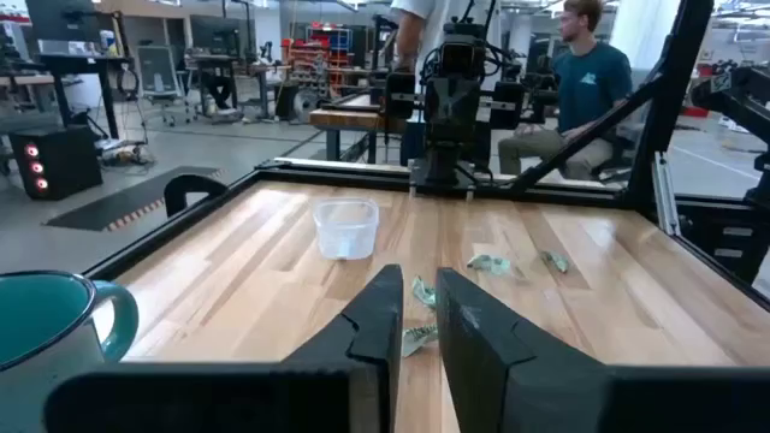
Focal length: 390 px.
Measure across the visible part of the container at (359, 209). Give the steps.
Physical size ≈ 7.5 cm
Opposite edges: (317, 228), (377, 228)
Size in the image = 377 - 317 = 60 px
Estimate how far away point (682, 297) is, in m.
0.450
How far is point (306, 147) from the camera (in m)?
3.736
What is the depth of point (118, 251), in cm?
46.7
